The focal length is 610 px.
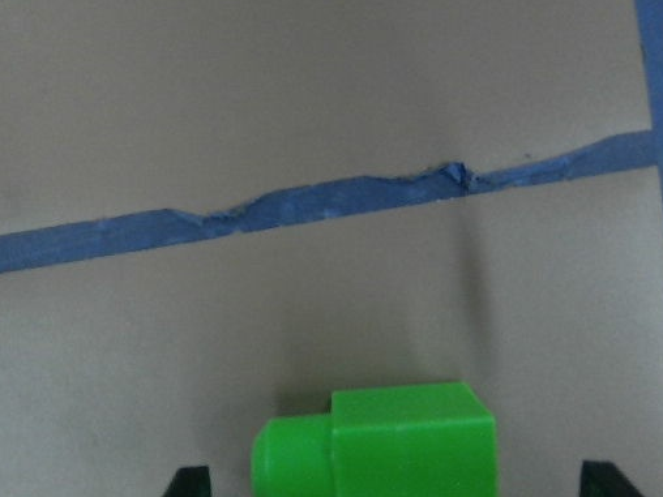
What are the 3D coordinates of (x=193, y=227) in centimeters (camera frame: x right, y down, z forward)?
(-3.7, -0.6, 16.6)

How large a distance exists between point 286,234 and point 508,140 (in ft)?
0.22

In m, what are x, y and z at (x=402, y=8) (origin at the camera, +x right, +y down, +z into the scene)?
(0.019, -0.064, 0.164)

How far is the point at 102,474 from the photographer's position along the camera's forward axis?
169 millimetres

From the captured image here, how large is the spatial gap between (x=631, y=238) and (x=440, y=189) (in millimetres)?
56

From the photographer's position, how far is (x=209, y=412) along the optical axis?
0.554ft

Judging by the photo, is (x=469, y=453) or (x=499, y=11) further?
(x=499, y=11)

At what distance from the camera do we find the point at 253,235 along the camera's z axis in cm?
16.6

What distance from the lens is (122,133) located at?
164 millimetres

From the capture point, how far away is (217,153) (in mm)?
165

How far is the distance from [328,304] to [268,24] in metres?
0.08

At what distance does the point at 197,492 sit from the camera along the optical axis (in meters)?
0.13

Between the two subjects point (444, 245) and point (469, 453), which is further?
point (444, 245)

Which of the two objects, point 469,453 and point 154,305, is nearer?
point 469,453

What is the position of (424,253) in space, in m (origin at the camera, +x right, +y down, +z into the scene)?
(0.026, 0.001, 0.167)

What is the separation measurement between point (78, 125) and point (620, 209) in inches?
5.89

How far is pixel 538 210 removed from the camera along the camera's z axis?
16.7 cm

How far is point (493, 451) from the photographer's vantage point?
135mm

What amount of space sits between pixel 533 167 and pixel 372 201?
0.04 m

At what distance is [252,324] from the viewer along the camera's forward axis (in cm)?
16.8

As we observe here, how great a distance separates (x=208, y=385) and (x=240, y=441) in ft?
0.06
